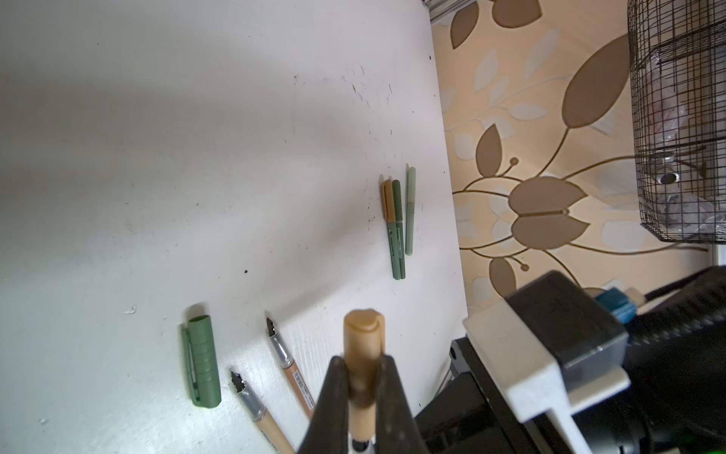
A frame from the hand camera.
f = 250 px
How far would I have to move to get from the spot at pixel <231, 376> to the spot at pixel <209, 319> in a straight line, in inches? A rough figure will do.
Straight line: 2 in.
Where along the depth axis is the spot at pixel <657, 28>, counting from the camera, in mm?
I'd estimate 374 mm.
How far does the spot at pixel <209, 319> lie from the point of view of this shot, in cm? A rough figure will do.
I'd estimate 17 cm.
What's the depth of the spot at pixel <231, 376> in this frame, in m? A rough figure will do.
That's 0.19 m.
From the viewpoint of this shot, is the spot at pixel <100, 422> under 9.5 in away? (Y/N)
Y
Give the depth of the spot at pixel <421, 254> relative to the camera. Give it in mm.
The spot at pixel <421, 254> sits about 451 mm away.
